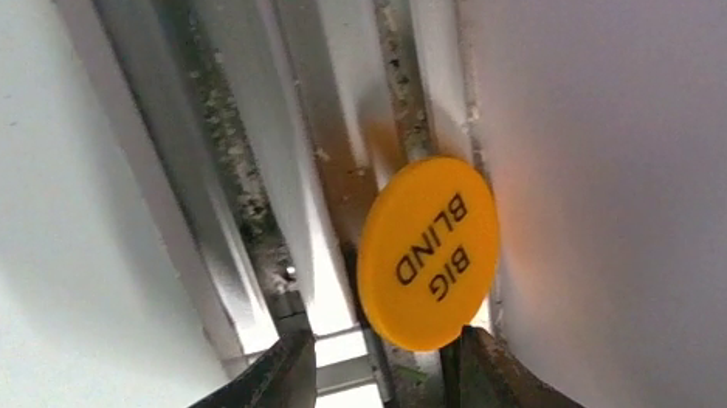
<question>In the direction the gripper is pointing, how far off is the thin round orange button?</question>
<answer>1.8 centimetres</answer>
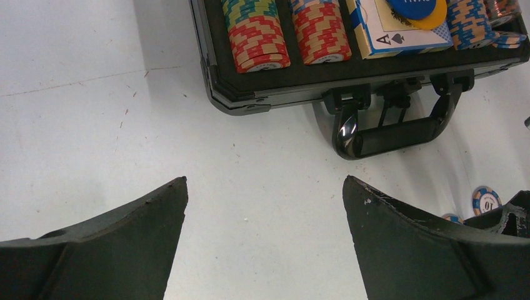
<question>In the direction the gripper is pointing, how far off is the blue round button?</question>
<answer>14.2 centimetres</answer>
